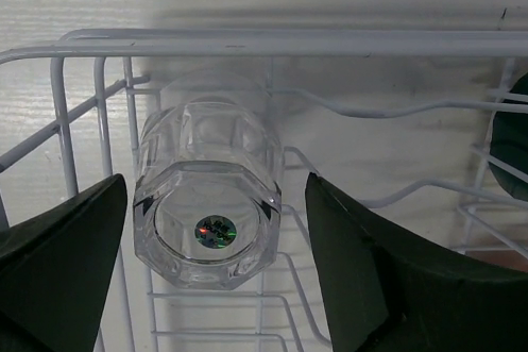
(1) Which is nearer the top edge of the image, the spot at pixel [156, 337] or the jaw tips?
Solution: the jaw tips
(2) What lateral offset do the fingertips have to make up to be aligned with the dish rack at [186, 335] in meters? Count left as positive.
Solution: +0.023
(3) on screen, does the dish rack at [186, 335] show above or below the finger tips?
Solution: below
